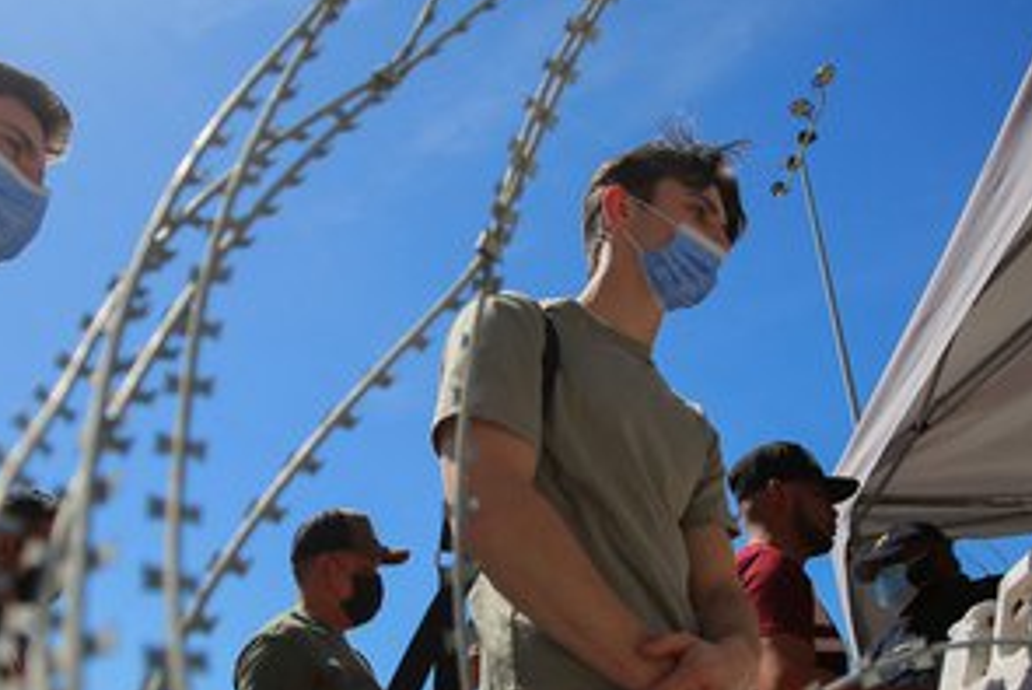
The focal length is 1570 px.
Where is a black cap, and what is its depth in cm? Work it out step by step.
Pixel: (785, 467)
Edges: (732, 467), (858, 485)
Apparent size = sqrt((858 - 732)^2 + (485 - 467)^2) = 127 px
Real size ≈ 27.5 cm
Distance = focal length * real size / apparent size = 1570 * 27.5 / 127 = 340.0 cm
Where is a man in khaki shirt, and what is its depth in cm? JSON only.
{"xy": [610, 593], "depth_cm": 188.0}
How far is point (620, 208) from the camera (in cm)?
229.2
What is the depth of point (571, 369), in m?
2.06
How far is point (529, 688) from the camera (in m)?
1.90
